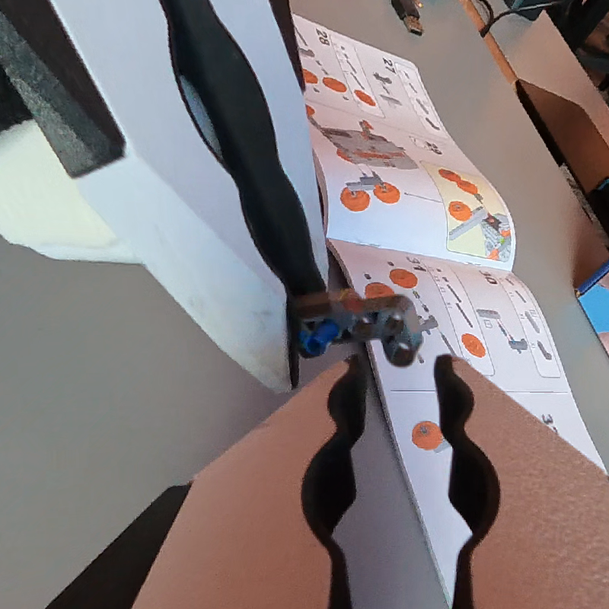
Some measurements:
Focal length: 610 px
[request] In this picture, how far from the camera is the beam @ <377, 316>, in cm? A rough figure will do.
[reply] 14 centimetres
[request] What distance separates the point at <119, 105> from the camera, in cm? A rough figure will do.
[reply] 12 centimetres
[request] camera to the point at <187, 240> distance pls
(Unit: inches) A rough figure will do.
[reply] 5 inches
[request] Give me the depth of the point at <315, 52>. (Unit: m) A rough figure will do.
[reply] 0.40 metres
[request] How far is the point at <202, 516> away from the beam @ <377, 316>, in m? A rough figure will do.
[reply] 0.07 metres
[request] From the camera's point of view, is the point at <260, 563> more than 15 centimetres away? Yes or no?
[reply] No
